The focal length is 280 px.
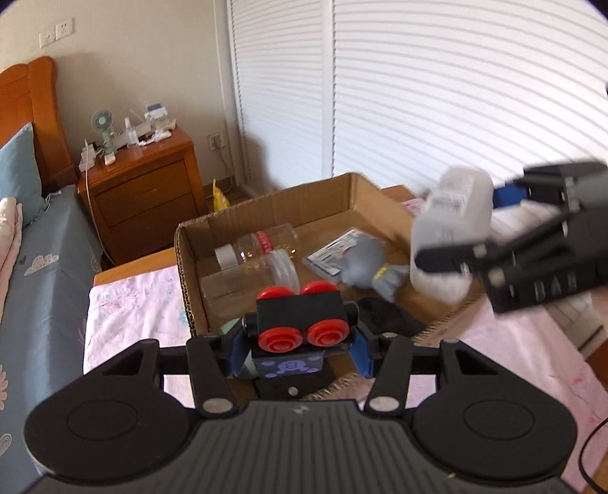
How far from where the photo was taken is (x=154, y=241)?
1.057 m

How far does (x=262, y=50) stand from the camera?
85.6cm

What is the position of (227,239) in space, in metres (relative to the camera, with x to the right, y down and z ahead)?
(-0.094, -0.020, 0.349)

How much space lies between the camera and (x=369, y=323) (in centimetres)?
25.2

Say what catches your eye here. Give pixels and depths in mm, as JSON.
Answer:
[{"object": "pink cloth", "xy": [130, 315], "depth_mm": 298}, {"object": "black toy train car", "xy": [300, 315], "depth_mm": 119}, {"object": "tape roll", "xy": [224, 255], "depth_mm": 289}, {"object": "open cardboard box", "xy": [265, 209], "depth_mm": 353}]

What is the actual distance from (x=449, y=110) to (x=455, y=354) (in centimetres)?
50.2

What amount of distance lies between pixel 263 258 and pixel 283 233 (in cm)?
4.7

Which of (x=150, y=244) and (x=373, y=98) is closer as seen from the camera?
(x=373, y=98)

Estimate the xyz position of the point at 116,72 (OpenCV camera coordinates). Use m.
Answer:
(-0.805, -0.796, 0.840)

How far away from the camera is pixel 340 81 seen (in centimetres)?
61.2

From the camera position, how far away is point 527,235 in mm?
97

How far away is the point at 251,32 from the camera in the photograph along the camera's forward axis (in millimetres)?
859

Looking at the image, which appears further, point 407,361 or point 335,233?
point 335,233

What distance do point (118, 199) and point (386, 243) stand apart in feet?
3.108

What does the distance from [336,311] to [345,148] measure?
2.243ft

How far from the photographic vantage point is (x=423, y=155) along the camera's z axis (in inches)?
20.53

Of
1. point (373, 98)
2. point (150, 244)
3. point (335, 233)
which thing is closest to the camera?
point (335, 233)

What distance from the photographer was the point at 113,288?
327 millimetres
